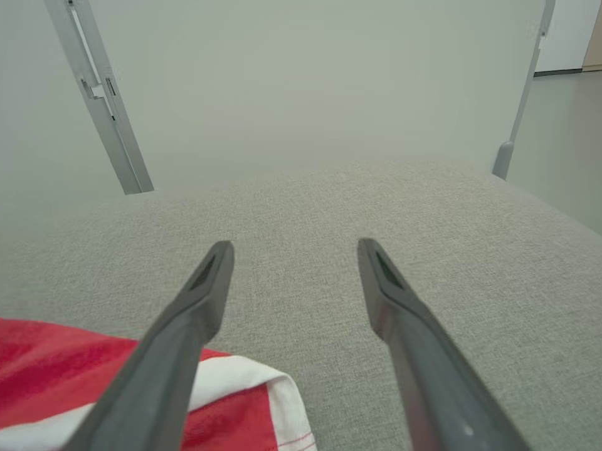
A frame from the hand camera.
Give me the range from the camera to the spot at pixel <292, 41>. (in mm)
Approximately 644 mm.
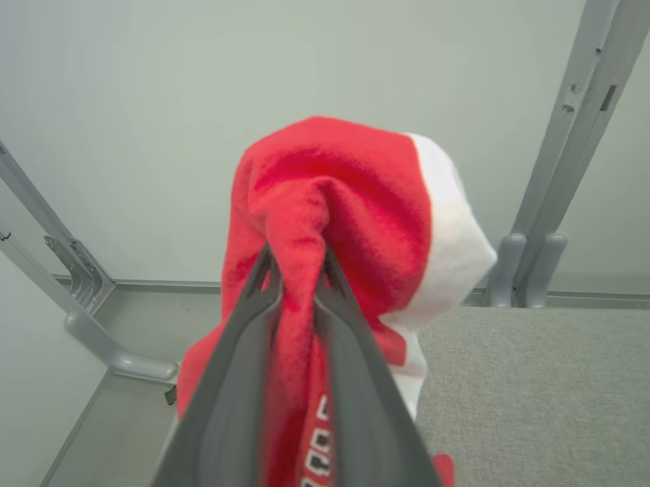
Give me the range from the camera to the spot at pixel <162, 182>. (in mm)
Approximately 603 mm.
